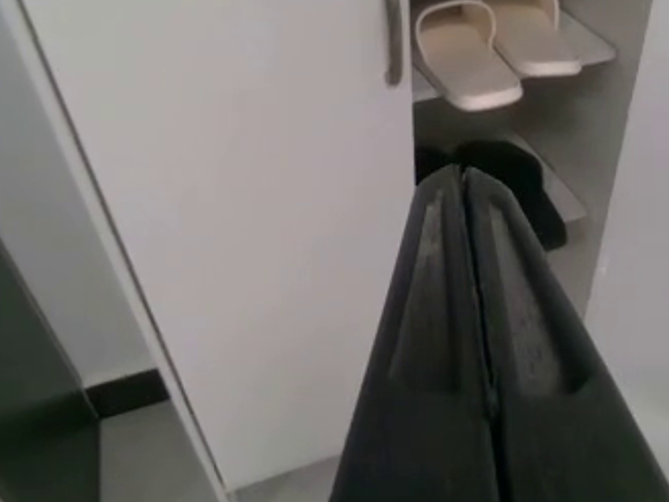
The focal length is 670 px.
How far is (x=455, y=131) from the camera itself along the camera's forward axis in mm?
800

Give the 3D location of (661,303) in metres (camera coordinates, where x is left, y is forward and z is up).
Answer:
(-0.341, 0.656, -0.055)

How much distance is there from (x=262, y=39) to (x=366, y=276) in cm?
23.4

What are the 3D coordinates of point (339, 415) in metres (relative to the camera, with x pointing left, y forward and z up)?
(-0.008, 0.702, -0.170)

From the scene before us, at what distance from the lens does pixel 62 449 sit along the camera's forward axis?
2.643 feet

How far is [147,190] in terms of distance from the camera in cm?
47.7

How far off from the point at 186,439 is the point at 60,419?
0.181m

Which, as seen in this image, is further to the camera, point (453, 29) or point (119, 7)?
point (453, 29)

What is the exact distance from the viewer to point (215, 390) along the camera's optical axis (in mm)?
633

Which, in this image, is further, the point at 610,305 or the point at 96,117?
the point at 610,305

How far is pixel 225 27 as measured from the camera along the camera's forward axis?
41.7 cm

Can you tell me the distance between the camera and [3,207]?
29.39 inches

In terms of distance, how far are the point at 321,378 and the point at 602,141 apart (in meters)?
0.360

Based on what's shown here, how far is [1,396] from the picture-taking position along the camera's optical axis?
683 mm

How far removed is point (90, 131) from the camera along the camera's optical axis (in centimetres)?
43.9

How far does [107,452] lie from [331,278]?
1.742 feet

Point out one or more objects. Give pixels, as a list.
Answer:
- black slippers (529, 190)

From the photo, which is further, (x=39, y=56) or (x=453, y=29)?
(x=453, y=29)
